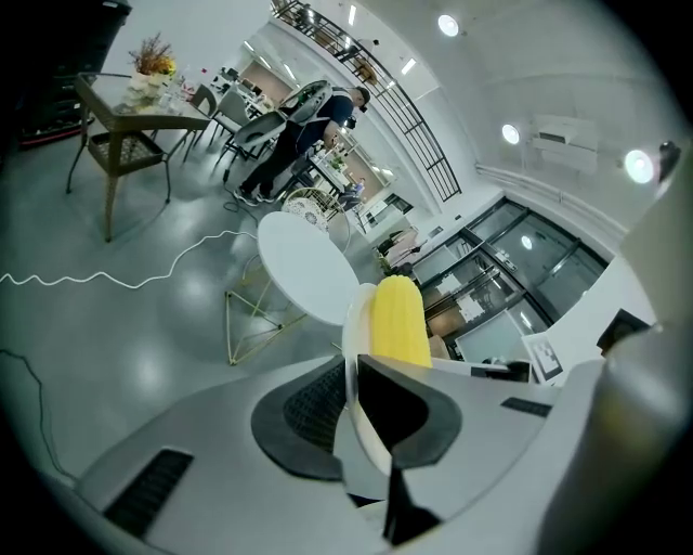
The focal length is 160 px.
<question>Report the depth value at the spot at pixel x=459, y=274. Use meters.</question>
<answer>About 3.715 meters</answer>
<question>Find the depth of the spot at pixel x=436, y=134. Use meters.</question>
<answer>About 3.515 meters</answer>
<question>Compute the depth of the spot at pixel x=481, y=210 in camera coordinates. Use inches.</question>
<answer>About 155.4 inches</answer>
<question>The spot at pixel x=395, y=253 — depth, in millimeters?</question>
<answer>About 4682 millimeters</answer>
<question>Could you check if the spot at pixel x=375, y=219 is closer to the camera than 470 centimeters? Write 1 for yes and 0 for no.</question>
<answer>0</answer>
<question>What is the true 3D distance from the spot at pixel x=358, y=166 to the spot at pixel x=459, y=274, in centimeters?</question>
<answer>About 465.6 centimeters</answer>
